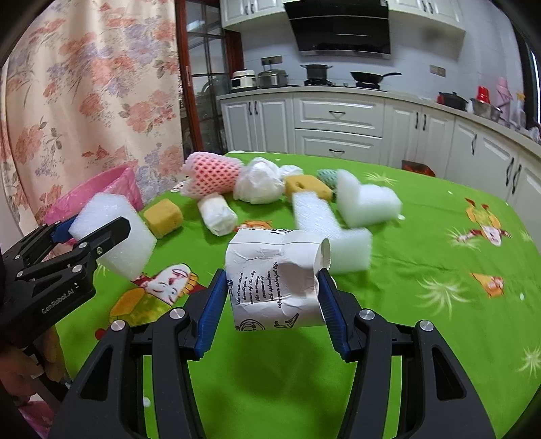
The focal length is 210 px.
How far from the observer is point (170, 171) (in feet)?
2.36

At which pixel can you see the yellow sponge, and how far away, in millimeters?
[164, 216], 262 millimeters

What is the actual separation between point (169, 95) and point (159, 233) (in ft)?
2.10

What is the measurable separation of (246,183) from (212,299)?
0.22 metres

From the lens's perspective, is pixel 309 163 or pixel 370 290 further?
pixel 309 163

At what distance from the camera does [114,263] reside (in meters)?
0.14

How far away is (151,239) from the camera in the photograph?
175 mm

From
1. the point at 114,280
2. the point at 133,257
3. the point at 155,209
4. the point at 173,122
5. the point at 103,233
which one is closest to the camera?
the point at 103,233

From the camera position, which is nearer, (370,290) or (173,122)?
(370,290)

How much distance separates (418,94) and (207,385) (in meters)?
2.31

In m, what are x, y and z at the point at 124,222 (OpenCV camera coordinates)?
(-0.116, -0.001, 0.135)

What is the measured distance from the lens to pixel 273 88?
4.900 ft

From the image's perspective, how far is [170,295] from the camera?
0.20 meters

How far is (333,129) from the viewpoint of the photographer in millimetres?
1497

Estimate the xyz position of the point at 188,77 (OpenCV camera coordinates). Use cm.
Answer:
(-77.3, -135.5, 146.8)

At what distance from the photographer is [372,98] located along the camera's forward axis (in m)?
1.21

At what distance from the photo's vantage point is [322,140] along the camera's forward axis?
159.3 cm

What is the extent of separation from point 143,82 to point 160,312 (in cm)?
72.7

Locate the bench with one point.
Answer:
[479, 343]

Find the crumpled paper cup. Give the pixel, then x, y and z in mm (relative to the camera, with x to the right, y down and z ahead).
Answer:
(276, 282), at (2, 30, 102)
